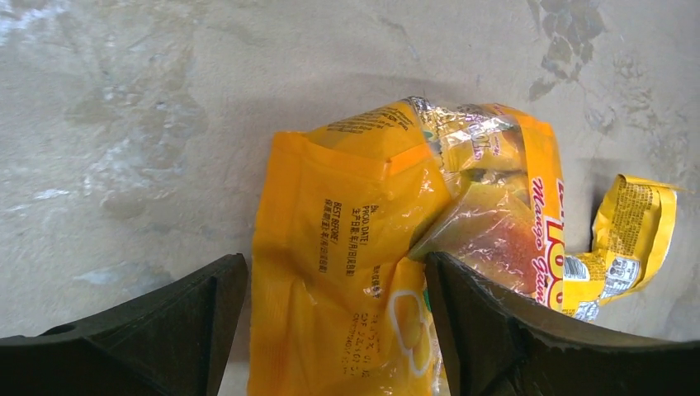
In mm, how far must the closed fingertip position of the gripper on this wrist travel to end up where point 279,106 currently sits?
78

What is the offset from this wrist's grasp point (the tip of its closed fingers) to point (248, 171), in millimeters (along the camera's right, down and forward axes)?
(-42, -39, 16)

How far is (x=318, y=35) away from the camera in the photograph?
0.17 m

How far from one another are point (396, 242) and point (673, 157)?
40.8cm

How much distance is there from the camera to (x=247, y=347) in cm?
17.0

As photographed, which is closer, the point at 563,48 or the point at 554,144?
the point at 554,144

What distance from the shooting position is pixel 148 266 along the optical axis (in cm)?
14.7

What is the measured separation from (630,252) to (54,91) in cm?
37.8

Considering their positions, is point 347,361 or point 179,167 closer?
point 347,361

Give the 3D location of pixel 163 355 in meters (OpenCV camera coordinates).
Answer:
(-0.045, 0.036, 0.082)

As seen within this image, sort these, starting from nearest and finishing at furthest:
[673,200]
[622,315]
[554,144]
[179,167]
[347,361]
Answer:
[347,361] → [179,167] → [554,144] → [673,200] → [622,315]

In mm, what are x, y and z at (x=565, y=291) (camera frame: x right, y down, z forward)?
(150, 64, 250)

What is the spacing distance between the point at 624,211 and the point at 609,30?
156mm

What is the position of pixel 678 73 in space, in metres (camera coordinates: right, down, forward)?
(0.335, -0.132, 0.364)

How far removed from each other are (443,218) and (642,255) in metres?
0.24

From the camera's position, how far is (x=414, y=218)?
134 mm

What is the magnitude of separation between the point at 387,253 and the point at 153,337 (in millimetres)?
78

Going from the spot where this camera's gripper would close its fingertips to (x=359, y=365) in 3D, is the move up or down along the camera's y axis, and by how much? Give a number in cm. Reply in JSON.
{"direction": "down", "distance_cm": 3.4}

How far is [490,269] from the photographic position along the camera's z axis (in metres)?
0.14

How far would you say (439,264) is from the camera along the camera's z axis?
0.13 meters

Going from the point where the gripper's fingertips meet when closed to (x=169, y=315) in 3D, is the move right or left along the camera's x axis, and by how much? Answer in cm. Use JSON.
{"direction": "left", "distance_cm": 3.7}

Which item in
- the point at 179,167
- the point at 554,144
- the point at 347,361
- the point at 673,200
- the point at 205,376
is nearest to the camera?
the point at 205,376

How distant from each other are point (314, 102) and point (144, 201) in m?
0.09

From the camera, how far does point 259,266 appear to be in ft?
0.48

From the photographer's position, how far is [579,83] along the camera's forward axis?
283 mm

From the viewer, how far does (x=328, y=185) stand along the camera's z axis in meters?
0.13

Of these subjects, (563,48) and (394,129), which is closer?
(394,129)
